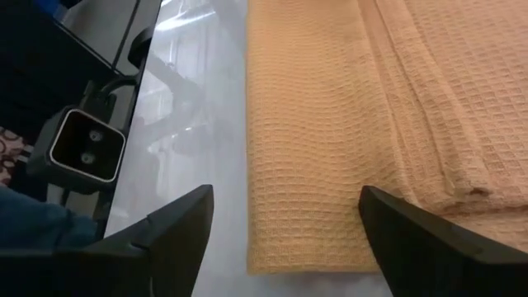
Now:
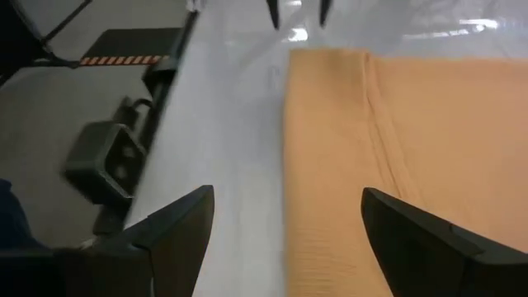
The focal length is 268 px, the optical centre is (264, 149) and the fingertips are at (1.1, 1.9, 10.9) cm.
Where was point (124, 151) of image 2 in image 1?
[91, 136]
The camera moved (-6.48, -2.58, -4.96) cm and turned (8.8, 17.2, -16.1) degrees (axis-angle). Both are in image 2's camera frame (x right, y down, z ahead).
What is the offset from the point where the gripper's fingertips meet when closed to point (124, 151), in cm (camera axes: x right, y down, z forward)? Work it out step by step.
In image 1: (91, 136)
Lens distortion: small
With the camera's turn undone = (91, 136) rotated by (-8.8, -17.2, 16.1) degrees = (-43, 105)
Parallax in x = -43 - 124 = -167 px
Pixels from centre = -43 - 264 = -307 px
Depth = (focal length · move right - pixels from centre · move ahead) / parallax = (268 · (-6.48) - (-307) · (-4.96)) / (-167) = (-1736.64 - 1522.72) / (-167) = -3259.36 / (-167) = 19.5 cm
Right of the camera = (x - centre x) · depth / focal length = (124 - 264) · 19.5 / 268 = -10.2 cm
Down from the camera = (y - centre y) · depth / focal length = (151 - 149) · 19.5 / 268 = 0.1 cm
From the fingertips = (right, down, depth) - fingertips = (-10.2, 0.1, 19.5) - (1.1, 1.9, 10.9) = (-11.3, -1.8, 8.6) cm
Between the fingers? no
